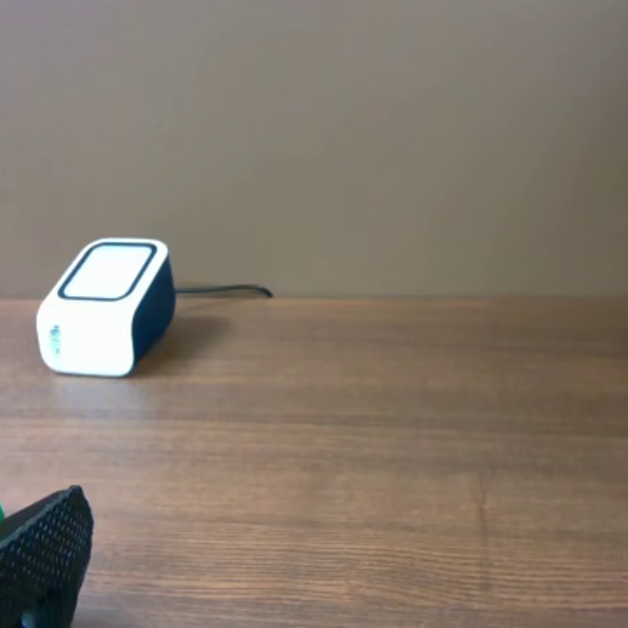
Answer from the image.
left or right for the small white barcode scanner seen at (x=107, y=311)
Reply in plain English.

Relative to my fingers, the small white barcode scanner seen at (x=107, y=311) is on my left.

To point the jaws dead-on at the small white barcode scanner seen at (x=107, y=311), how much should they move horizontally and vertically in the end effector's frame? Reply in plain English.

The sideways and vertical offset from the gripper's axis to the small white barcode scanner seen at (x=107, y=311) is 21.9 cm left and 12.7 cm down.

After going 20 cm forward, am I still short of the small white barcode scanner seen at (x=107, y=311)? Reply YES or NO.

YES

